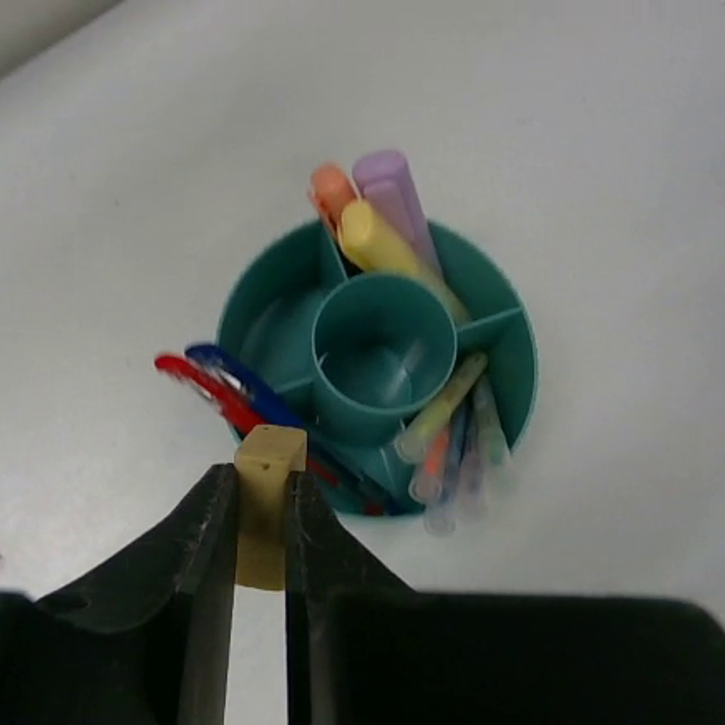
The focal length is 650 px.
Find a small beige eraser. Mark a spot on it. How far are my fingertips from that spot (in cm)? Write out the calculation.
Where the fingertips would meet: at (260, 482), depth ≈ 14.9 cm
Small beige eraser: at (269, 460), depth ≈ 13.7 cm
Ahead = object depth − fingertip depth = 13.7 − 14.9 = -1.2 cm
Right of the fingertips ≈ 0.2 cm
Down from the fingertips ≈ -0.6 cm
Total distance = √(ahead² + right² + down²) = √((-1.2)² + 0.2² + (-0.6)²) = 1.4 cm
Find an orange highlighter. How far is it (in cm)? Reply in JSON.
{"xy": [332, 184], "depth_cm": 27.9}
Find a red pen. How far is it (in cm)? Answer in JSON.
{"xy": [194, 375], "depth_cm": 29.0}
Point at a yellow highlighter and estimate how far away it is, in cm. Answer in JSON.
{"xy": [382, 248], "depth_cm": 27.6}
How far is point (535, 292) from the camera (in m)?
0.400
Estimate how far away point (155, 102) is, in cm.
42.5
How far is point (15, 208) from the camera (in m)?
0.410
